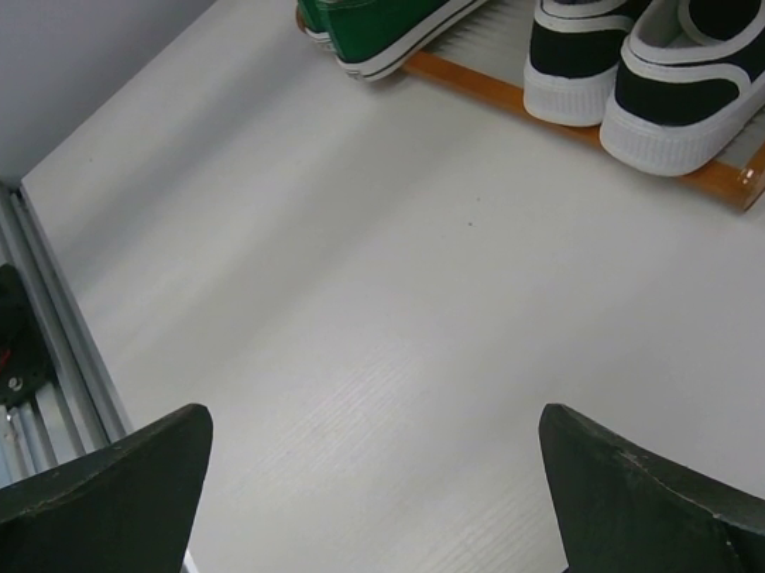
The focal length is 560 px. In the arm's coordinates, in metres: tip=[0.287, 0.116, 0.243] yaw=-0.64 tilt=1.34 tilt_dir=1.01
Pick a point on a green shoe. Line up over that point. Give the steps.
Green shoe: pixel (374, 34)
Going straight down, the gripper lands at: (501, 529)
Error right in the picture ≈ -0.063 m
Error up in the picture ≈ 0.411 m
Picture right, in the arm's axes = (cos(yaw), sin(yaw)) = (cos(-0.64), sin(-0.64)) = (0.802, -0.597)
Picture up, in the arm's axes = (-sin(yaw), cos(yaw)) = (0.597, 0.802)
Move = error right · picture right + error up · picture up = -0.063 · (0.802, -0.597) + 0.411 · (0.597, 0.802) = (0.195, 0.367) m
New position = tip + move = (0.287, 0.116) + (0.195, 0.367) = (0.482, 0.483) m
Distance to move = √(0.195² + 0.367²) = 0.416 m
Lined up before moving (within 0.02 m)? 0.416 ≥ 0.02, so no
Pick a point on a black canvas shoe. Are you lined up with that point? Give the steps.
Black canvas shoe: pixel (706, 62)
Going straight down, the gripper lands at: (501, 529)
Error right in the picture ≈ 0.153 m
Error up in the picture ≈ 0.228 m
Picture right, in the arm's axes = (cos(yaw), sin(yaw)) = (cos(-0.64), sin(-0.64)) = (0.802, -0.597)
Picture up, in the arm's axes = (-sin(yaw), cos(yaw)) = (0.597, 0.802)
Move = error right · picture right + error up · picture up = 0.153 · (0.802, -0.597) + 0.228 · (0.597, 0.802) = (0.259, 0.092) m
New position = tip + move = (0.287, 0.116) + (0.259, 0.092) = (0.546, 0.208) m
Distance to move = √(0.259² + 0.092²) = 0.275 m
Lined up (within 0.02 m)? 0.275 ≥ 0.02, so no
